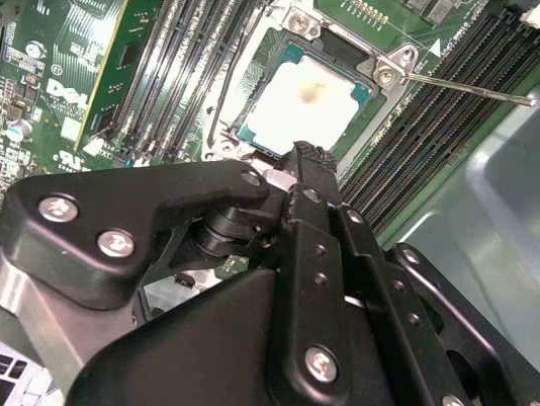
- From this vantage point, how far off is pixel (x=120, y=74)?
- Roughly 16.9 cm.
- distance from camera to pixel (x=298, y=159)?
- Maybe 14.5 cm.
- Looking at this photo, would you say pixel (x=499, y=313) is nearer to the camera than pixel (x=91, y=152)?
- Yes
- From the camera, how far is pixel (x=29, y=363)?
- I'd say 24.7 cm.
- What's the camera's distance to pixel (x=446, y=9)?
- Pixel (x=446, y=9) sits about 16.1 cm away.
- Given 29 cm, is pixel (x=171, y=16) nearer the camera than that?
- Yes
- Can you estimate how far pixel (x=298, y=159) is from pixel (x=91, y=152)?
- roughly 10.5 cm
